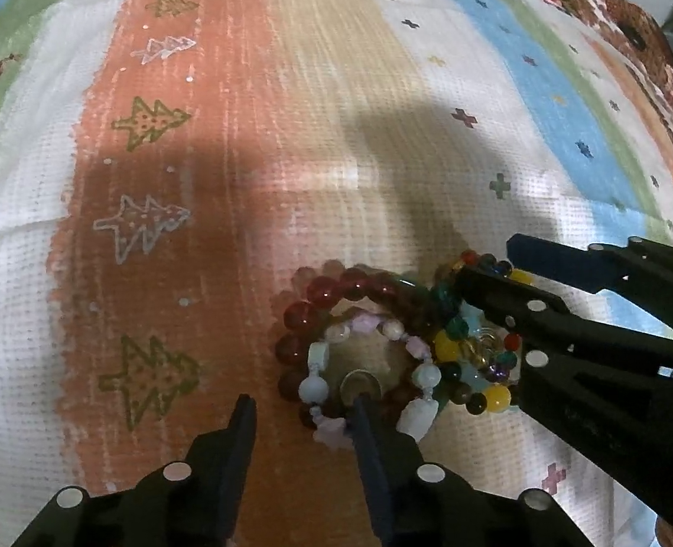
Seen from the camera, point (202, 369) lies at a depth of 127 mm.
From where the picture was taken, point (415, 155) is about 190 mm away.
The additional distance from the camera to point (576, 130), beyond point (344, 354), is 117 mm.
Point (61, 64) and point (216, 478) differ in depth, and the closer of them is point (216, 478).
